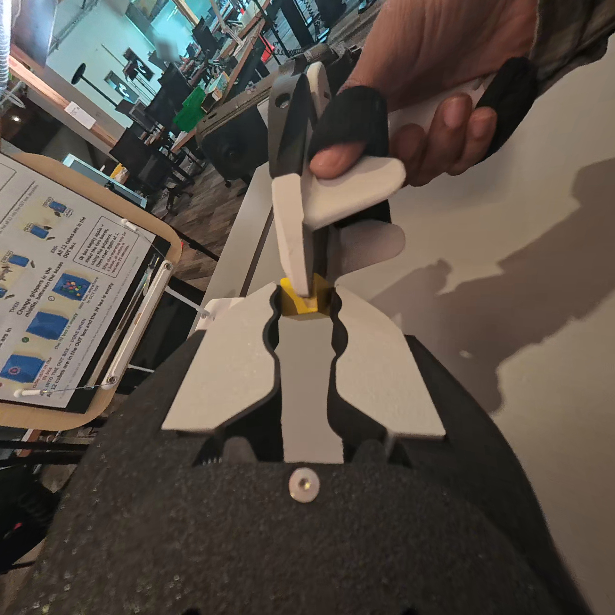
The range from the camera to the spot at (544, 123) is 31cm.
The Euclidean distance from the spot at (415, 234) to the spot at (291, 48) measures 456cm.
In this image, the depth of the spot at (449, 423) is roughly 7cm.
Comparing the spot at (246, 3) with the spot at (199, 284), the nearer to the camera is the spot at (199, 284).
